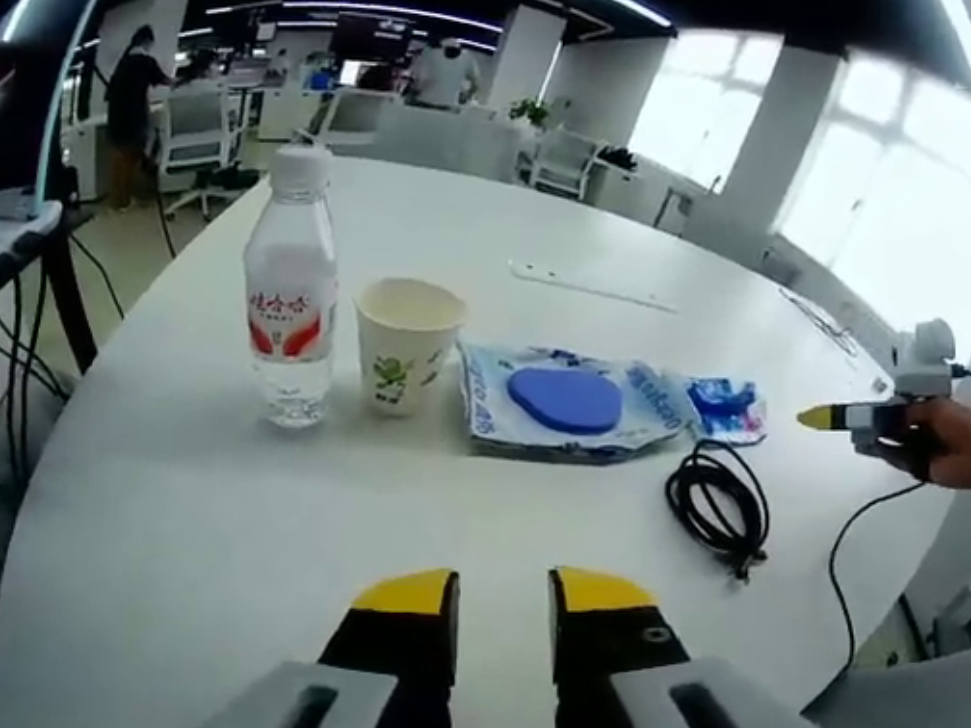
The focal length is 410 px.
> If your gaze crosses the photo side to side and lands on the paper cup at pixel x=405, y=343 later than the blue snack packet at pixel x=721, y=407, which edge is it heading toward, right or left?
left
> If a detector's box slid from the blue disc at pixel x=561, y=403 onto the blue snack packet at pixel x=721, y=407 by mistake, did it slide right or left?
right
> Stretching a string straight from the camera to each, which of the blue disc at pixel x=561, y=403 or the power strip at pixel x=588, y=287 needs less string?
the blue disc
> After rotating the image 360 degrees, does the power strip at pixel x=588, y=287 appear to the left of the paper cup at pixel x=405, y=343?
no
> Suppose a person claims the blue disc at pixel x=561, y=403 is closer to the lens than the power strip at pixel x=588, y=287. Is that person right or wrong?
right
